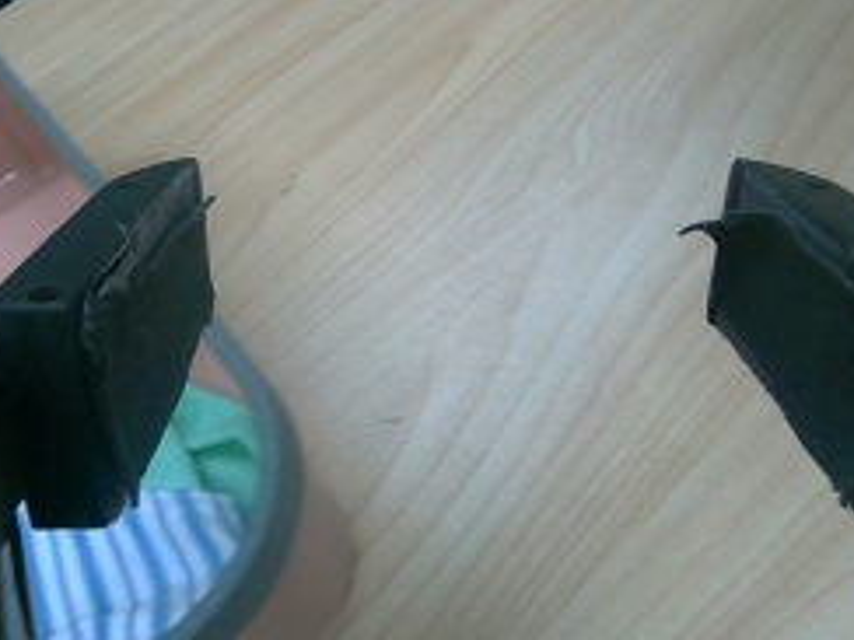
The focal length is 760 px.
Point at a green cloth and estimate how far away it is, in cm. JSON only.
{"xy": [208, 459], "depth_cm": 23.5}
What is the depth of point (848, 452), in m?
0.080
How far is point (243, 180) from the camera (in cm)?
32.4
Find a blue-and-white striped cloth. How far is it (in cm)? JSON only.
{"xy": [120, 578], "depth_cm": 21.2}
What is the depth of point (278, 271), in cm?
29.3
